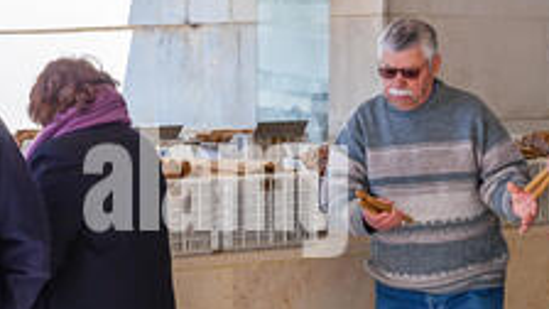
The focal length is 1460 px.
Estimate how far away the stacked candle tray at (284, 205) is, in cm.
514.8
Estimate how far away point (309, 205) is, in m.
5.21
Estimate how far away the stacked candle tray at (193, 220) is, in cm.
483.2
